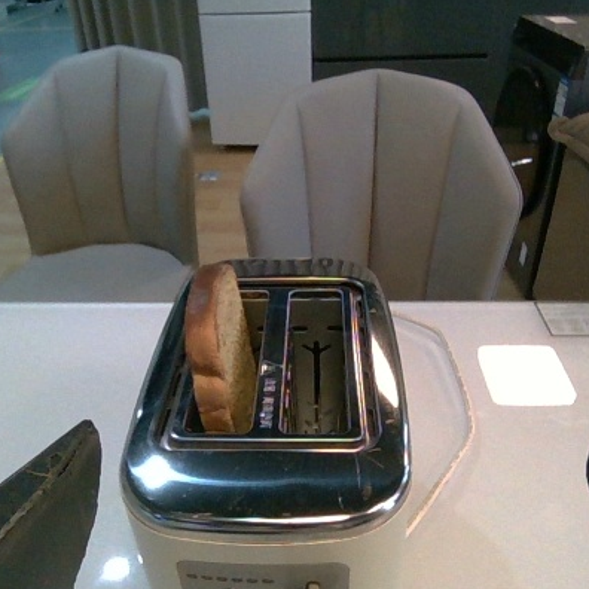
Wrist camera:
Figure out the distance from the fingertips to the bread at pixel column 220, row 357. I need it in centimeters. 23.9 cm
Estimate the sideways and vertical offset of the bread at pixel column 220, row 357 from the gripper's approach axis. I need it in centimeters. left: 5.0 cm, down: 11.9 cm
